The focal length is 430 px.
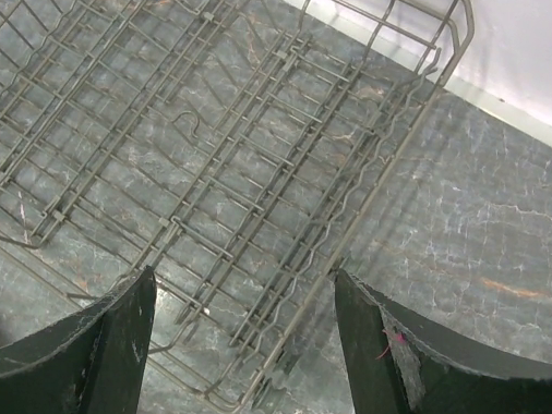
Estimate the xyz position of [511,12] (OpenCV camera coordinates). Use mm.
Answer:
(215, -178, 407)

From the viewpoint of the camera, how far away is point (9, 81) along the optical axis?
500 mm

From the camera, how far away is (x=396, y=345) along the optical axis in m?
0.089

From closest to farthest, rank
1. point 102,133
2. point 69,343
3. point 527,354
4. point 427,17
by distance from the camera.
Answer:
point 69,343, point 527,354, point 427,17, point 102,133

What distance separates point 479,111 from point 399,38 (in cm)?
11.9

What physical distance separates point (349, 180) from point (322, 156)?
4.0 cm

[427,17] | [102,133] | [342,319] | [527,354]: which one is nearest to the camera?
[342,319]

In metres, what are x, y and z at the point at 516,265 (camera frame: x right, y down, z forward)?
(0.239, 0.058, 0.435)

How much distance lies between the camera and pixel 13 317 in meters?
0.425

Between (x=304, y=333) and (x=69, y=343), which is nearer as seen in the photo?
(x=69, y=343)

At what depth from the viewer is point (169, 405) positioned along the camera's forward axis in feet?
1.315

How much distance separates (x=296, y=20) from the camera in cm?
51.7

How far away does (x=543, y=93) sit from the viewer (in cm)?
46.1

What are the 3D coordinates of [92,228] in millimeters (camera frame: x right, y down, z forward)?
(-200, 23, 451)

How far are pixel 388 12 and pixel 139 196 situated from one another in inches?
13.12

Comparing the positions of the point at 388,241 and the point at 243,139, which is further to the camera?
the point at 243,139

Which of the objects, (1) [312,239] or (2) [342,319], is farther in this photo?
(1) [312,239]

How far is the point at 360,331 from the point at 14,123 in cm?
51.3

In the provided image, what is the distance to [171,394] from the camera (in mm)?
404

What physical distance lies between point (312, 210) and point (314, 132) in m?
0.092

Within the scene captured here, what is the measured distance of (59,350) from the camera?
0.255ft

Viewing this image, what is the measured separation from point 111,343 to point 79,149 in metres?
0.434

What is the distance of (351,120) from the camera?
47.6 cm
